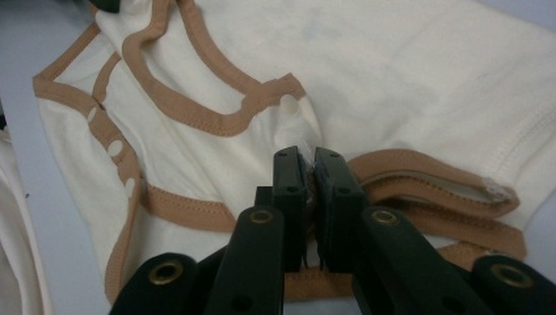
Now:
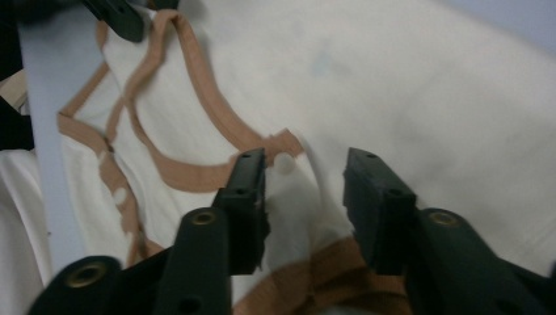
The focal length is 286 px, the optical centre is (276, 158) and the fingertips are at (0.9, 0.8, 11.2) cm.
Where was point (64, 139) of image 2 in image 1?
[43, 102]
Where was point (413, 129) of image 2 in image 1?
[399, 76]
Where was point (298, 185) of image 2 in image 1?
[303, 124]
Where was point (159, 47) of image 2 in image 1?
[163, 20]
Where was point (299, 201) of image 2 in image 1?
[305, 135]
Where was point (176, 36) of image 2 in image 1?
[177, 8]
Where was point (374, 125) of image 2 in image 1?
[364, 75]
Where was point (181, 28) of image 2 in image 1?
[183, 1]
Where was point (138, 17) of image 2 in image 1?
out of view
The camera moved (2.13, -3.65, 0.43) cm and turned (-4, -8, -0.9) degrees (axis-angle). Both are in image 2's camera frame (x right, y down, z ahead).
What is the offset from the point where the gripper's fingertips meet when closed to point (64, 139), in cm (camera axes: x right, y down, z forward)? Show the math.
Match in image 1: (43, 102)
Lens distortion: small
With the camera's turn undone = (43, 102) rotated by (4, 8, 0.9) degrees = (101, 84)
Parallax in y = 84 - 139 = -55 px
Pixels from centre = 84 - 158 = -74 px
Depth = (focal length * move down - pixels from centre * move ahead) / parallax = (286 * (-3.65) - (-74) * 0.43) / (-55) = (-1043.9 - (-31.82)) / (-55) = -1012.08 / (-55) = 18.4 cm
Right of the camera ≈ -13.8 cm
Down from the camera ≈ -1.2 cm
Offset = (right, down, depth) - fingertips = (-13.8, -1.2, 18.4) - (0.9, 0.8, 11.2) = (-14.7, -2.0, 7.2) cm
Would closing now pinch that exact spot? no
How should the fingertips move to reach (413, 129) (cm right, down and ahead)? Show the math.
Match in image 1: (399, 76)
Lens distortion: small
With the camera's turn undone = (399, 76) rotated by (4, 8, 0.9) degrees = (455, 49)
Parallax in y = 49 - 129 = -80 px
Pixels from centre = 49 - 158 = -109 px
Depth = (focal length * move down - pixels from centre * move ahead) / parallax = (286 * (-3.65) - (-109) * 0.43) / (-80) = (-1043.9 - (-46.87)) / (-80) = -997.03 / (-80) = 12.5 cm
Right of the camera = (x - centre x) * depth / focal length = (413 - 276) * 12.5 / 286 = 6.0 cm
Down from the camera = (y - centre y) * depth / focal length = (129 - 158) * 12.5 / 286 = -1.3 cm
Offset = (right, down, depth) - fingertips = (6.0, -1.3, 12.5) - (0.9, 0.8, 11.2) = (5.1, -2.1, 1.3) cm
Would closing now pinch that exact spot? no
